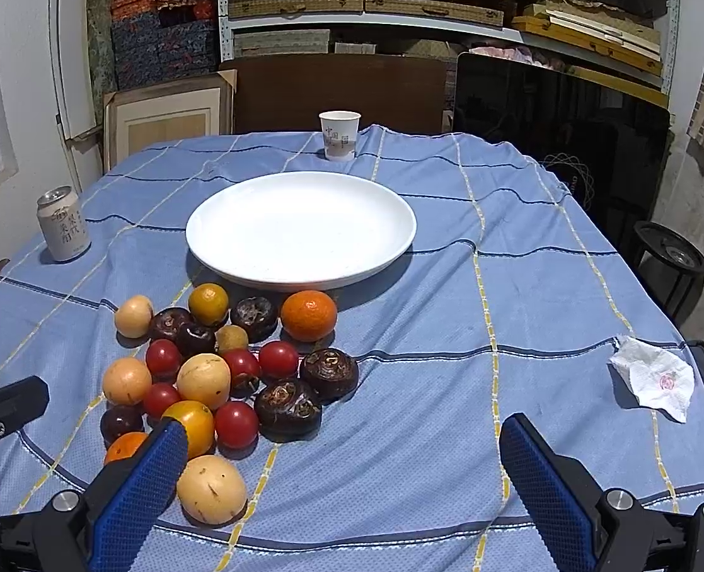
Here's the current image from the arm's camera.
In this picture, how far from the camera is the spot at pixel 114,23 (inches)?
49.6 inches

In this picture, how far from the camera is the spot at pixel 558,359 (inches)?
11.9 inches

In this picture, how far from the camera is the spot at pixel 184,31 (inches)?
52.0 inches

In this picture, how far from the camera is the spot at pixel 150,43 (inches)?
52.7 inches

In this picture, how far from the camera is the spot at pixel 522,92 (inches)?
48.3 inches

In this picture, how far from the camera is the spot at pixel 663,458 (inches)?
8.3 inches

